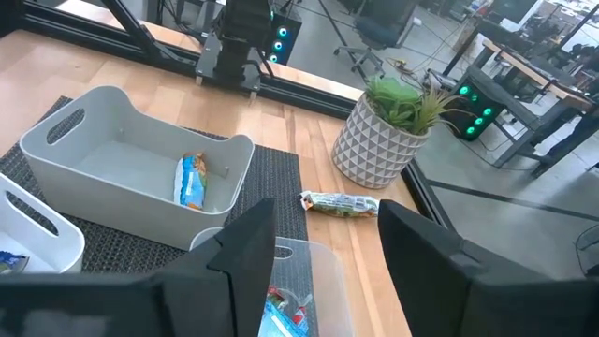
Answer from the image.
Side offset from my fingertips to the potted plant? Give it in inches. -> 4.8 inches to the right.
How far past the fingertips, in the pointing direction, is the potted plant? Give it in inches. -> 14.1 inches.
